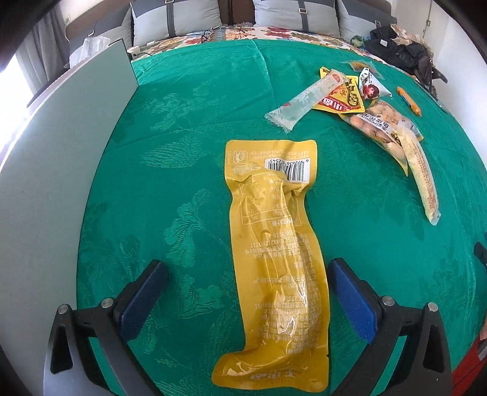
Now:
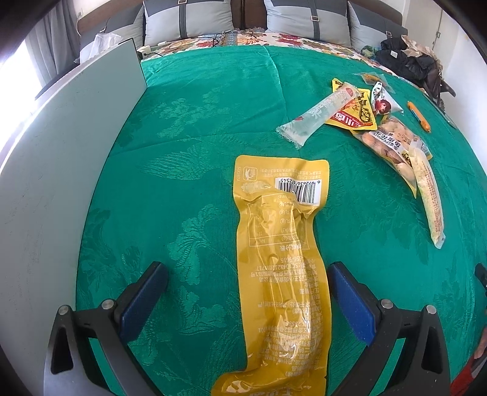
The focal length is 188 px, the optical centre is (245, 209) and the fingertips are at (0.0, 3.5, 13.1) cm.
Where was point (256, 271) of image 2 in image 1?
[250, 248]
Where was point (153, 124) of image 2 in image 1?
[146, 119]
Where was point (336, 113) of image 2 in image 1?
[323, 99]
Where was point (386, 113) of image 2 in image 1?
[374, 98]
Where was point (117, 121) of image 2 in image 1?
[111, 119]
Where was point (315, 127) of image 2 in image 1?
[303, 112]
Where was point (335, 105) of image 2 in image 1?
[322, 91]
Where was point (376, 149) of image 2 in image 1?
[365, 130]
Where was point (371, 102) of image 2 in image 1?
[359, 87]
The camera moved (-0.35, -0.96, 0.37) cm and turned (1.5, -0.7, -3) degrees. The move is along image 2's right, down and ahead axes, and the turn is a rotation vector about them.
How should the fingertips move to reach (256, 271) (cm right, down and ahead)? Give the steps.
In image 1: (250, 248)
Lens distortion: too large to triangulate
Depth by eye ≈ 9.5 cm
Right of the camera = (x - centre x) * depth / focal length = (256 - 245) * 9.5 / 188 = 0.6 cm
Down from the camera = (y - centre y) * depth / focal length = (271 - 209) * 9.5 / 188 = 3.1 cm
Offset = (right, down, depth) - fingertips = (0.6, 3.1, 9.5) - (0.0, 3.5, 13.1) = (0.6, -0.4, -3.6) cm
Is that point where the fingertips would close? maybe
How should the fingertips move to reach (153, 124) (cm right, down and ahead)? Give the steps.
In image 1: (146, 119)
Lens distortion: too large to triangulate
Depth by eye ≈ 18.2 cm
Right of the camera ≈ -10.6 cm
Down from the camera ≈ -9.8 cm
Offset = (right, down, depth) - fingertips = (-10.6, -9.8, 18.2) - (0.0, 3.5, 13.1) = (-10.6, -13.3, 5.1) cm
Is that point where the fingertips would close? no
